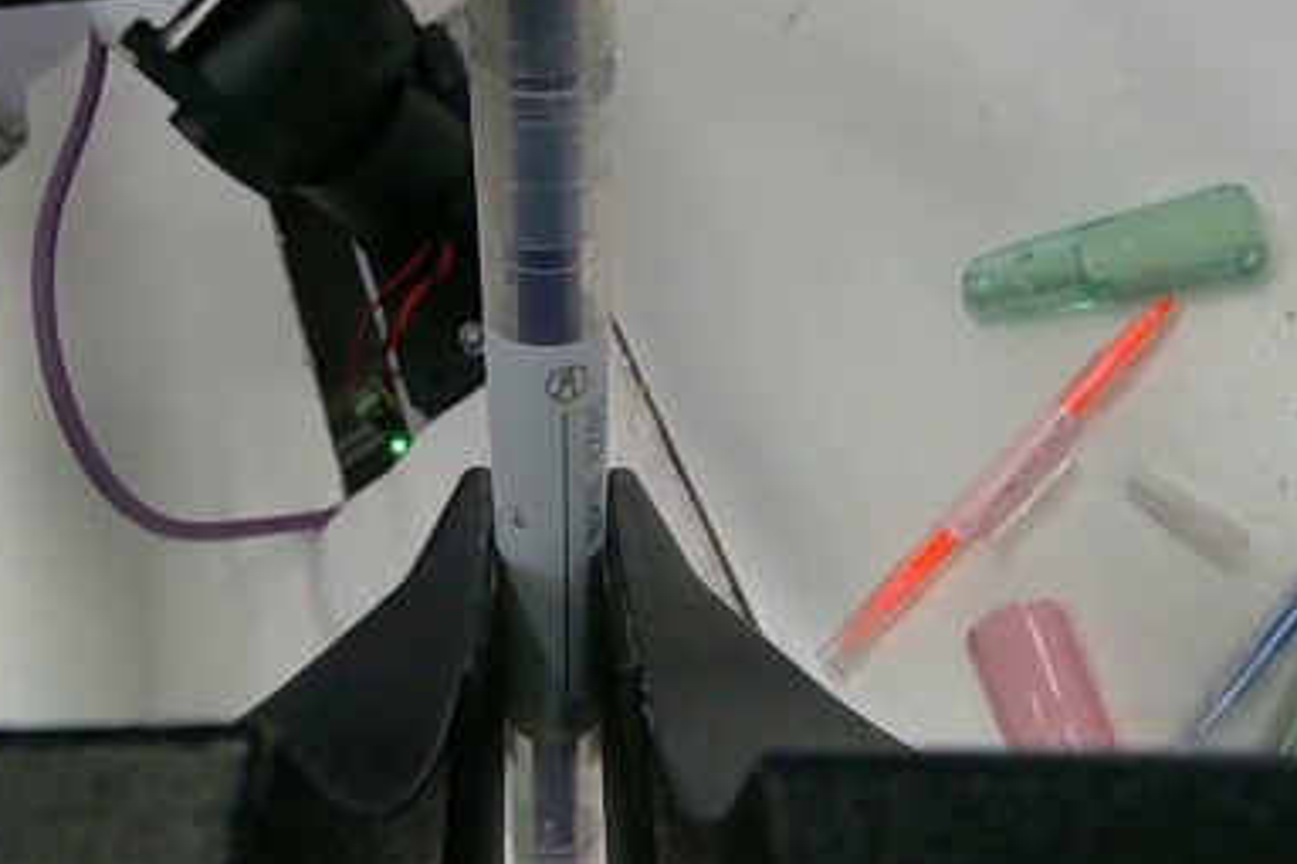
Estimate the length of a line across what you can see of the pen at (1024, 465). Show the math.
True size ≈ 14.1 cm
Opposite edges: (836, 665), (1173, 308)
Size in pixels = sqrt((1173 - 836)^2 + (665 - 308)^2) = 491 px
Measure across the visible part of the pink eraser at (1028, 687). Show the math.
True size ≈ 2.7 cm
Opposite edges: (990, 701), (1089, 665)
Size in pixels = sqrt((1089 - 990)^2 + (701 - 665)^2) = 105 px
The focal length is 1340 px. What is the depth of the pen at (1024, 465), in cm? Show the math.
Depth = focal length * true size / size in pixels = 1340 * 14.1 / 491 = 38.5 cm
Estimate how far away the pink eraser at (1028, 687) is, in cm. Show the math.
Depth = focal length * true size / size in pixels = 1340 * 2.7 / 105 = 34.5 cm
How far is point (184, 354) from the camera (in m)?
0.604
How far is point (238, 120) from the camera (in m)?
0.453
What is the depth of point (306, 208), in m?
0.609
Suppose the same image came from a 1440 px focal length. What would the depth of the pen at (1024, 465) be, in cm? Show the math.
Depth = focal length * true size / size in pixels = 1440 * 14.1 / 491 = 41.4 cm
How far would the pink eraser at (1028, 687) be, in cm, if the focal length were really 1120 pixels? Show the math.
Depth = focal length * true size / size in pixels = 1120 * 2.7 / 105 = 28.8 cm
